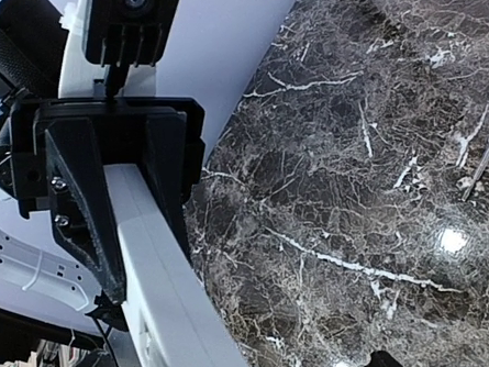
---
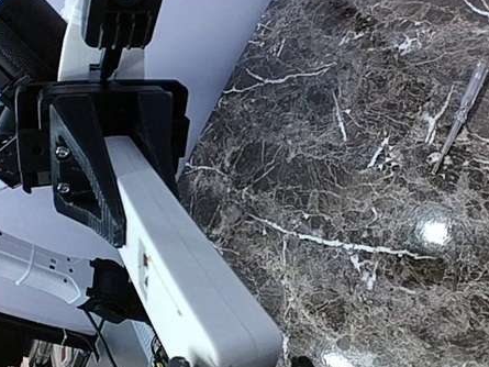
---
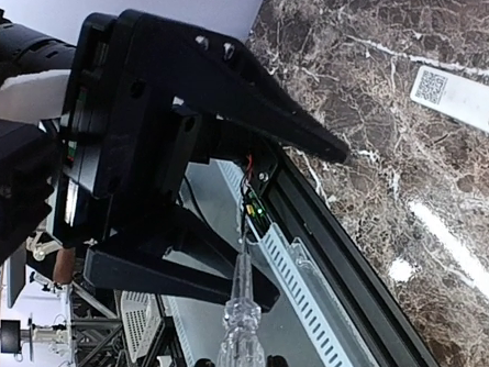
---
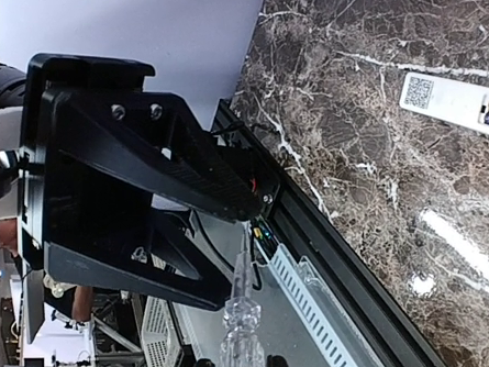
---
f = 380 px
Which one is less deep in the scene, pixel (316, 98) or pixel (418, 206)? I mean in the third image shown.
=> Pixel (418, 206).
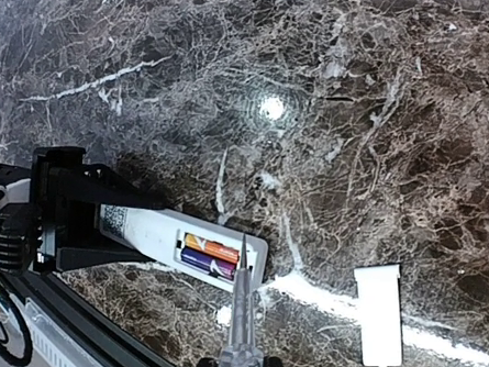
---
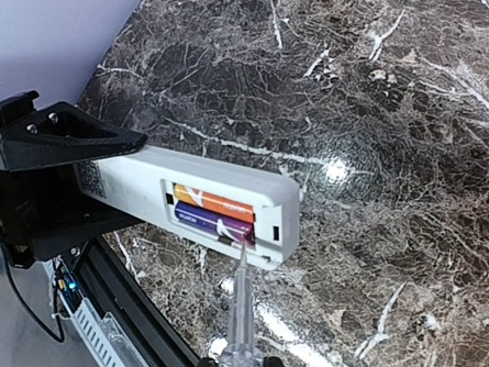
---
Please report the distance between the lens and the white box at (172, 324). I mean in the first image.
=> 9.3 centimetres.
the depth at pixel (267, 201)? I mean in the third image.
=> 54.5 centimetres.
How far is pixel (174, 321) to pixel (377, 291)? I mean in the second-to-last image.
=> 16.2 centimetres.
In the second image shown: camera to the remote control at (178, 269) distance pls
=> 10.5 centimetres.
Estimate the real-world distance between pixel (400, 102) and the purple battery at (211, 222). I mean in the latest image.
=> 23.6 centimetres.
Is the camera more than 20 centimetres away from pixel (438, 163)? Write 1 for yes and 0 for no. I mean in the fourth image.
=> 1
